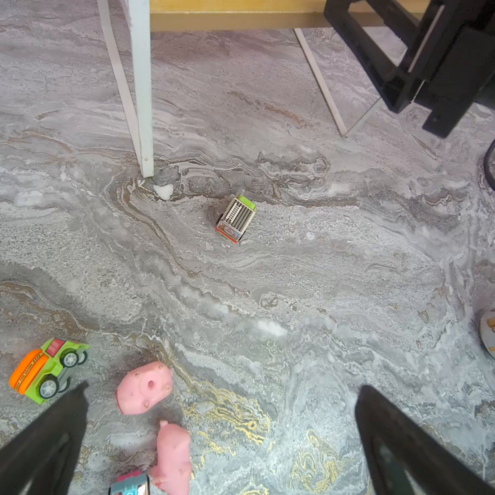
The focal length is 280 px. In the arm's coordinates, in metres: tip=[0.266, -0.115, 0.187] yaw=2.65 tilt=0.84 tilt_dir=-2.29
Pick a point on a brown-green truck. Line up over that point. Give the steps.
Brown-green truck: at (235, 218)
Where the gripper would land: (174, 368)
Offset right in the image ≈ 0.050 m
Offset up in the image ≈ 0.131 m
Image right, in the arm's axes = (cos(yaw), sin(yaw)) = (cos(2.65), sin(2.65)) = (-0.882, 0.472)
Image up, in the arm's axes = (-sin(yaw), cos(yaw)) = (-0.472, -0.882)
Move = offset right · image right + offset up · image up = 0.050 · (-0.882, 0.472) + 0.131 · (-0.472, -0.882) = (-0.106, -0.092) m
Goal = tip + move = (0.266, -0.115) + (-0.106, -0.092) = (0.160, -0.207) m
Distance to move = √((-0.106)² + (-0.092)²) = 0.140 m
Lined up before the move (within 0.02 m)? 0.140 ≥ 0.02, so no
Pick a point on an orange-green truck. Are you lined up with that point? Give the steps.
Orange-green truck: at (46, 371)
Where the gripper would land: (174, 368)
Offset right in the image ≈ -0.099 m
Offset up in the image ≈ 0.001 m
Image right, in the arm's axes = (cos(yaw), sin(yaw)) = (cos(2.65), sin(2.65)) = (-0.882, 0.472)
Image up, in the arm's axes = (-sin(yaw), cos(yaw)) = (-0.472, -0.882)
Move = offset right · image right + offset up · image up = -0.099 · (-0.882, 0.472) + 0.001 · (-0.472, -0.882) = (0.087, -0.048) m
Goal = tip + move = (0.266, -0.115) + (0.087, -0.048) = (0.353, -0.163) m
Distance to move = √(0.087² + (-0.048)²) = 0.099 m
Lined up (within 0.02 m)? 0.099 ≥ 0.02, so no
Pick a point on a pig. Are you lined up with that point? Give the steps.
Pig: at (144, 387)
Where the gripper would land: (174, 368)
Offset right in the image ≈ -0.027 m
Offset up in the image ≈ -0.012 m
Image right, in the arm's axes = (cos(yaw), sin(yaw)) = (cos(2.65), sin(2.65)) = (-0.882, 0.472)
Image up, in the arm's axes = (-sin(yaw), cos(yaw)) = (-0.472, -0.882)
Move = offset right · image right + offset up · image up = -0.027 · (-0.882, 0.472) + (-0.012) · (-0.472, -0.882) = (0.029, -0.002) m
Goal = tip + move = (0.266, -0.115) + (0.029, -0.002) = (0.295, -0.117) m
Distance to move = √(0.029² + (-0.002)²) = 0.029 m
Lined up (within 0.02 m)? 0.029 ≥ 0.02, so no
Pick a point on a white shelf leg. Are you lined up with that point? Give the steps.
White shelf leg: at (144, 107)
Where the gripper would land: (174, 368)
Offset right in the image ≈ -0.042 m
Offset up in the image ≈ 0.182 m
Image right, in the arm's axes = (cos(yaw), sin(yaw)) = (cos(2.65), sin(2.65)) = (-0.882, 0.472)
Image up, in the arm's axes = (-sin(yaw), cos(yaw)) = (-0.472, -0.882)
Move = offset right · image right + offset up · image up = -0.042 · (-0.882, 0.472) + 0.182 · (-0.472, -0.882) = (-0.049, -0.180) m
Goal = tip + move = (0.266, -0.115) + (-0.049, -0.180) = (0.217, -0.295) m
Distance to move = √((-0.049)² + (-0.180)²) = 0.187 m
Lined up (within 0.02 m)? 0.187 ≥ 0.02, so no
